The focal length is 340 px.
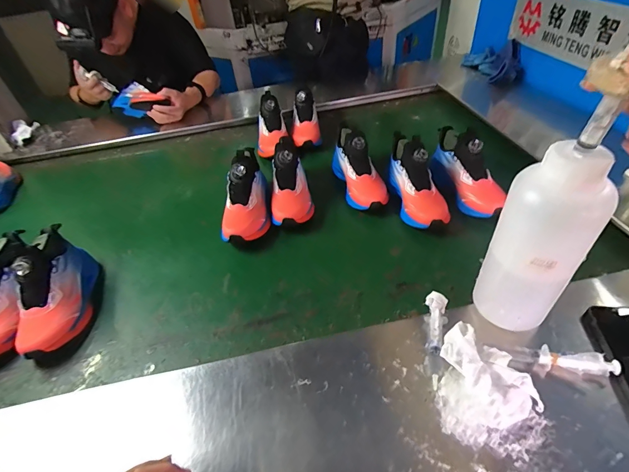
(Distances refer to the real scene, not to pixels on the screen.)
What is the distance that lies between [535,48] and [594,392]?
967 mm

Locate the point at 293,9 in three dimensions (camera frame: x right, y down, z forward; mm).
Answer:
(-80, -843, 1252)

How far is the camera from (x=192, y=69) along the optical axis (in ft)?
4.245

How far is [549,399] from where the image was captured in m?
0.394

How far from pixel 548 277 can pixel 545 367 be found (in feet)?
0.408

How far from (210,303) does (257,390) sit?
19.7 cm

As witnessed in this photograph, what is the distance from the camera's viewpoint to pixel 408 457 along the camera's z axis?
1.200 feet

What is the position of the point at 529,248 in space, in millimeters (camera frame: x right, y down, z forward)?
(236, 14, 368)

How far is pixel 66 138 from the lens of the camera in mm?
992

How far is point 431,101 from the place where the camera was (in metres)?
1.027

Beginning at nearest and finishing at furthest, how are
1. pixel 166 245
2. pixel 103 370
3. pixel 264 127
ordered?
pixel 103 370, pixel 166 245, pixel 264 127

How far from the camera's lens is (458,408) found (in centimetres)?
39.1

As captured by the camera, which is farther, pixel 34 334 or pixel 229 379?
pixel 34 334

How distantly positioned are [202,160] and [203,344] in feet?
1.779

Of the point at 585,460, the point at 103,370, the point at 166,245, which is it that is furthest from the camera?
the point at 166,245

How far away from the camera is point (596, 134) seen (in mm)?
296

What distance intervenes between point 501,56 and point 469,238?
2.498 feet

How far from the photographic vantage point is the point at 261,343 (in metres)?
0.514

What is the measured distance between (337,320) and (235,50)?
1.419 meters

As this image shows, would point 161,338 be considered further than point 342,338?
Yes

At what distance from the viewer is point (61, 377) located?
50.6cm

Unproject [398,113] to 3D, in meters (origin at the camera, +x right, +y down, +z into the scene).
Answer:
(0.254, -0.370, 1.017)

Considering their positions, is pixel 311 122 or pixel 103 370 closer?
pixel 103 370
